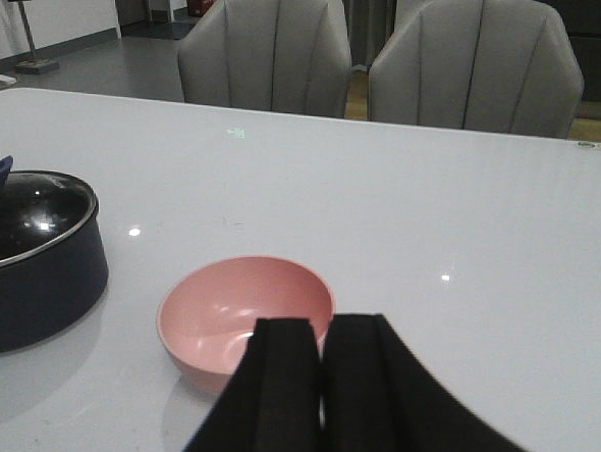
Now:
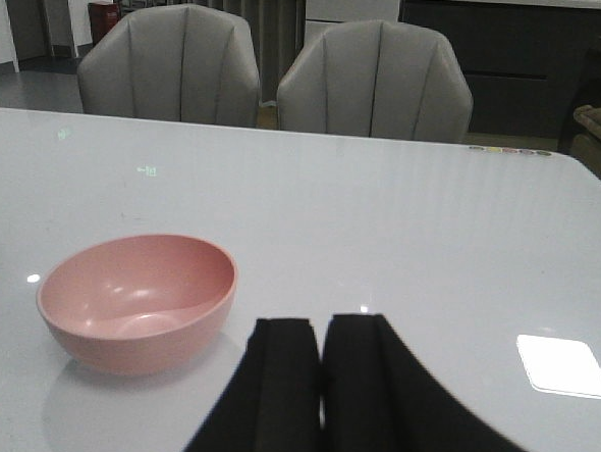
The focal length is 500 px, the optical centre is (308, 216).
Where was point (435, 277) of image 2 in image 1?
[533, 306]
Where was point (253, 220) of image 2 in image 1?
[345, 230]
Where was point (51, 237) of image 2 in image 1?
[162, 241]
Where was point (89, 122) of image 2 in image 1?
[190, 114]
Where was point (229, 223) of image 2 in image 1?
[322, 233]
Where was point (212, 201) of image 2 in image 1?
[305, 206]
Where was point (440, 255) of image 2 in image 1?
[539, 280]
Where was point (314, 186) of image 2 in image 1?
[406, 190]
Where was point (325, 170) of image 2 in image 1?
[418, 172]
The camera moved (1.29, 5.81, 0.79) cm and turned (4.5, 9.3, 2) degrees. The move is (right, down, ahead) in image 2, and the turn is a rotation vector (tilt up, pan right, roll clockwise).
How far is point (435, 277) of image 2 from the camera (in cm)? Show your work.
Match in image 1: (533, 306)
Lens distortion: small
Corrected for the turn = (533, 306) rotated by (-4.5, -9.3, -2) degrees = (448, 335)
Parallax in y = 335 − 277 = 58 px
Pixels from centre = 335 − 216 = 119 px
Depth = (focal length × move down − pixels from centre × move ahead) / parallax = (500 × 5.81 − 119 × 0.79) / 58 = (2905 − 94.01) / 58 = 2810.99 / 58 = 48.5 cm
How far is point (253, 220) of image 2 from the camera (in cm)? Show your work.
Match in image 1: (345, 230)
Lens distortion: small
Corrected for the turn = (345, 230) rotated by (-4.5, -9.3, -2) degrees = (265, 270)
Parallax in y = 270 − 220 = 50 px
Pixels from centre = 270 − 216 = 54 px
Depth = (focal length × move down − pixels from centre × move ahead) / parallax = (500 × 5.81 − 54 × 0.79) / 50 = (2905 − 42.66) / 50 = 2862.34 / 50 = 57.2 cm
